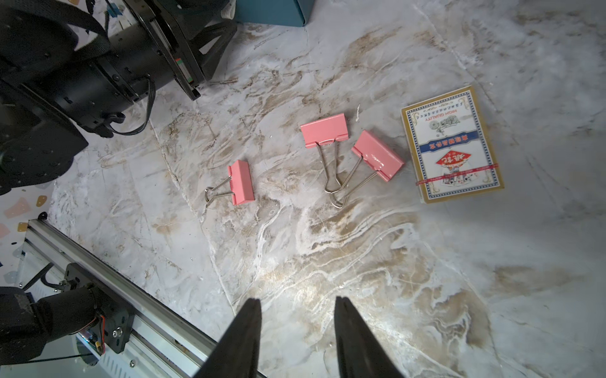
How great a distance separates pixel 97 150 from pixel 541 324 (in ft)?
2.18

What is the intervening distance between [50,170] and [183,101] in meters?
0.18

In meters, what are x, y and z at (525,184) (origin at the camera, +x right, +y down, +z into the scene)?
(0.194, -0.003, 0.182)

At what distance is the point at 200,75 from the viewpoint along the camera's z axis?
0.25 m

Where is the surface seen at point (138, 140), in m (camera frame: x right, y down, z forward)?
(-0.282, -0.078, 0.374)

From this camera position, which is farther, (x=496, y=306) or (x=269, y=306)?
(x=269, y=306)

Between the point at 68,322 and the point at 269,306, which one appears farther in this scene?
the point at 68,322

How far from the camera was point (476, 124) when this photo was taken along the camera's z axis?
18.2 centimetres

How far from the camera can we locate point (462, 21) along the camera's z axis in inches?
8.20

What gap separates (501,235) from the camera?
7.28 inches

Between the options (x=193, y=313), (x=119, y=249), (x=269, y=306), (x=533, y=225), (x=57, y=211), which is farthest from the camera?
(x=57, y=211)

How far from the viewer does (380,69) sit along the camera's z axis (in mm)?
233

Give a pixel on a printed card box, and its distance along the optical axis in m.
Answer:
[451, 144], 0.187 m

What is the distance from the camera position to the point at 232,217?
0.947 feet

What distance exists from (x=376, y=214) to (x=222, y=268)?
0.21 meters

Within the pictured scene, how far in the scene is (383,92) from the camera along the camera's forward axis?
0.754ft

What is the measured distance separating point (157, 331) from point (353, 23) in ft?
1.58

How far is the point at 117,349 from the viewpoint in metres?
0.34
